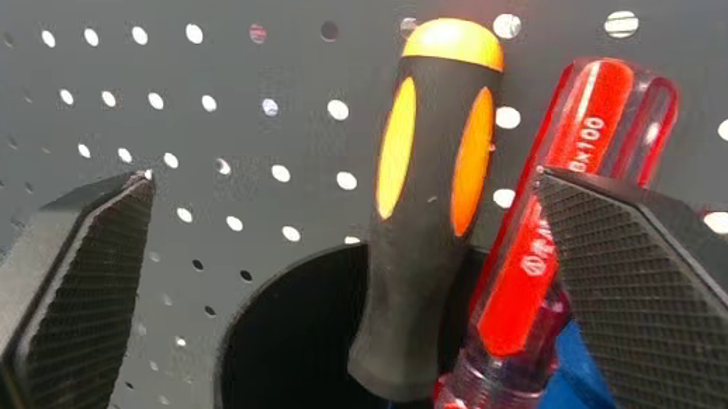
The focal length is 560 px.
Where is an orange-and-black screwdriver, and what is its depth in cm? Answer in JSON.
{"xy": [439, 127], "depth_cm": 13.4}
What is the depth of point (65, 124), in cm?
22.7
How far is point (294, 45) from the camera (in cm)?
16.4
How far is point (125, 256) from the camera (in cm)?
8.6
